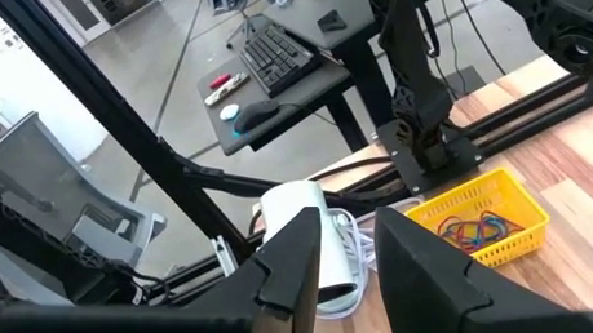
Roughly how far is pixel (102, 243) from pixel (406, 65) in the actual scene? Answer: 131.0 cm.
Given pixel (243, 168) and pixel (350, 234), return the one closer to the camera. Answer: Pixel (350, 234).
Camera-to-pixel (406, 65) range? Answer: 54.3 cm.
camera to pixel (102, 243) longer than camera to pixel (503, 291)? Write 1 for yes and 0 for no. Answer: 1
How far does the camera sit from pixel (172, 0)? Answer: 570.1 cm.
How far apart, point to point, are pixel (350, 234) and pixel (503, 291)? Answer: 53.7 cm.
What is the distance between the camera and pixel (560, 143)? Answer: 61.4 cm.
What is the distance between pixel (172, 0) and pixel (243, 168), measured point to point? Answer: 410.5 cm.
